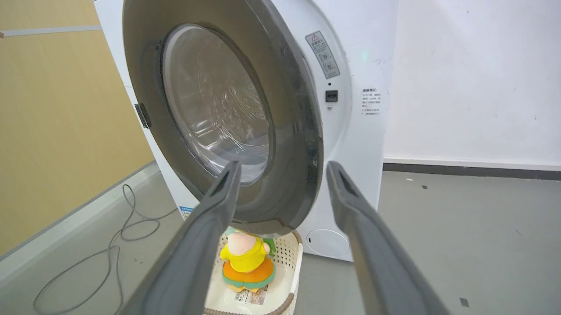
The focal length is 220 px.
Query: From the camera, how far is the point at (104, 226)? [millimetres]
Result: 907mm.
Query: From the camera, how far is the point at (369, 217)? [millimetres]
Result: 76mm.
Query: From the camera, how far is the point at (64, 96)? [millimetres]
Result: 838mm.
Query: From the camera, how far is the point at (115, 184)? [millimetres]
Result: 1056mm.
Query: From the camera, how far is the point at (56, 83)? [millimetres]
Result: 808mm.
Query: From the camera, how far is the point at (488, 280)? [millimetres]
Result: 515mm.
